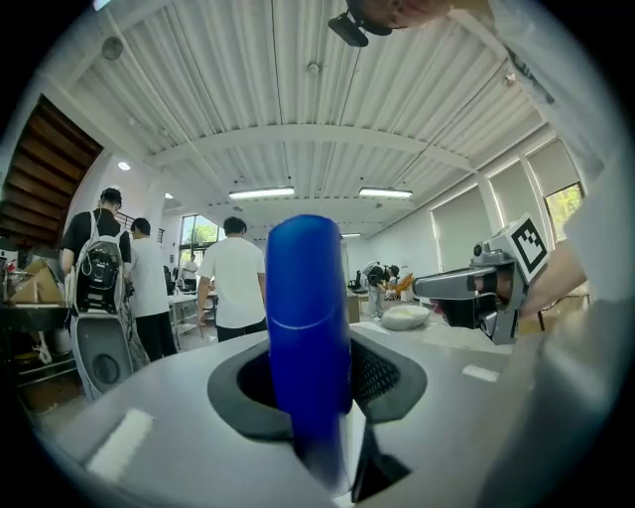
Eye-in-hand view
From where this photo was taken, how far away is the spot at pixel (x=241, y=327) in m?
From the viewpoint of this photo, the spot at pixel (x=241, y=327) is 1.04 m away.
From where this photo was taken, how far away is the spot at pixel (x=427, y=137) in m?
The depth at the spot at pixel (x=427, y=137) is 1.61 m.
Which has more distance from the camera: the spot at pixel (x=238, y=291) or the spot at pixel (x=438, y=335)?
Measured from the camera, the farther of the spot at pixel (x=438, y=335) and the spot at pixel (x=238, y=291) is the spot at pixel (x=438, y=335).
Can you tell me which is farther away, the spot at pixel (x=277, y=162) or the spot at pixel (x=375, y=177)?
From the camera's viewpoint, the farther of the spot at pixel (x=277, y=162) and the spot at pixel (x=375, y=177) is the spot at pixel (x=375, y=177).
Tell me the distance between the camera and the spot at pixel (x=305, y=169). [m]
The depth at the spot at pixel (x=305, y=169) is 2.40 m.
